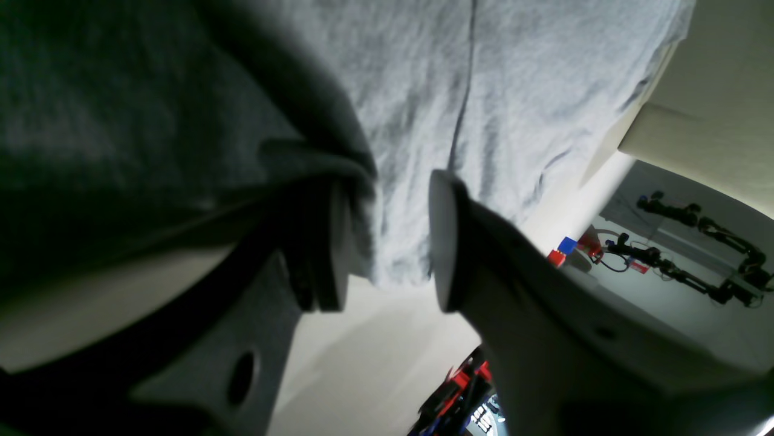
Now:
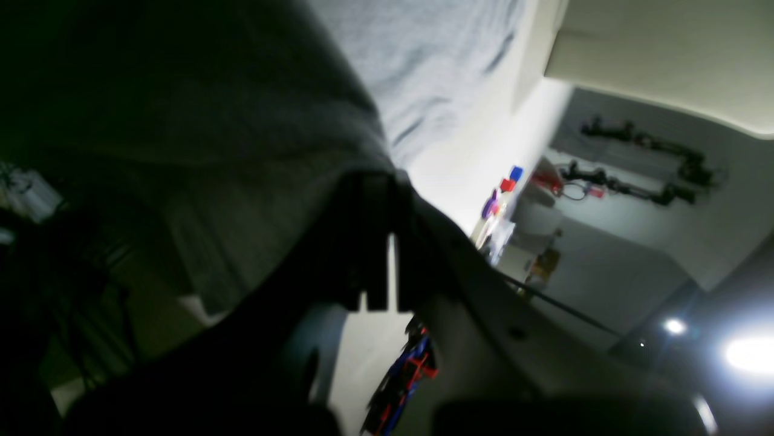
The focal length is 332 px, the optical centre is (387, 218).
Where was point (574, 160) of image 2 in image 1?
[625, 233]
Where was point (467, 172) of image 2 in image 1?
hidden
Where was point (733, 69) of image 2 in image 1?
out of view
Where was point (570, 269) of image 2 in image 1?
hidden
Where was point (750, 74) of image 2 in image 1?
out of view
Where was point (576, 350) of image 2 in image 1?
on the gripper
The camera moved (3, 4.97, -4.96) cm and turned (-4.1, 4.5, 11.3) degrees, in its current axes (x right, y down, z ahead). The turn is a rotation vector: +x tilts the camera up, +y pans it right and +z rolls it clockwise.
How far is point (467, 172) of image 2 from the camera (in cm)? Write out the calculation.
Match in image 1: hidden, so can't triangulate
Depth ≈ 57.2 cm
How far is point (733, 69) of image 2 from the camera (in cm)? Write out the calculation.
Match in image 1: out of view, so can't triangulate
Depth ≈ 57.7 cm
